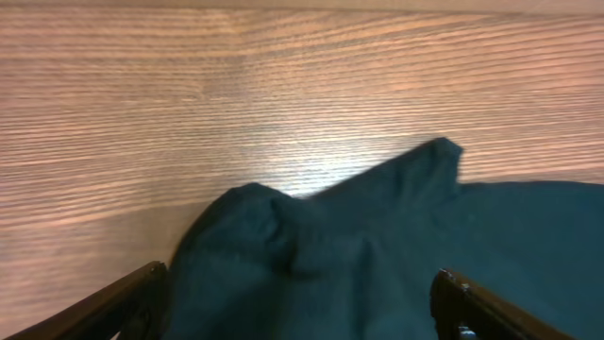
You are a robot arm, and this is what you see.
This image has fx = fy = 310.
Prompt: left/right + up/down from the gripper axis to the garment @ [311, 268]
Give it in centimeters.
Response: 0.7 cm to the right, 9.3 cm down.

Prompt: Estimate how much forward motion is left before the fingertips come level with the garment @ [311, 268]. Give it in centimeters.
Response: 10.2 cm.

